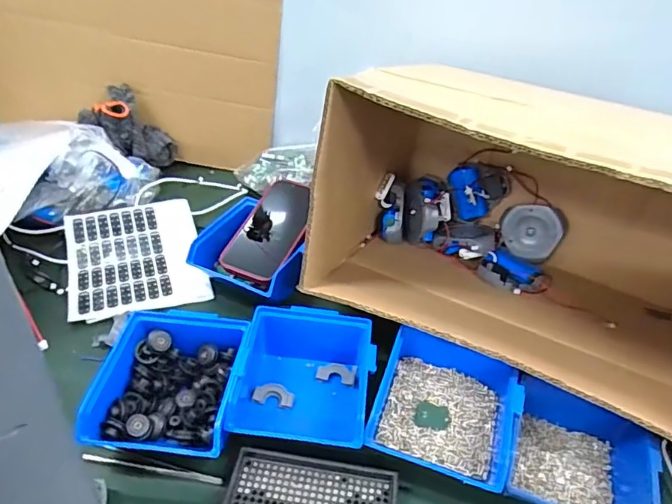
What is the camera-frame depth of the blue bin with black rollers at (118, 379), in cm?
47.2
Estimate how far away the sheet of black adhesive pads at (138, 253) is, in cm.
65.1
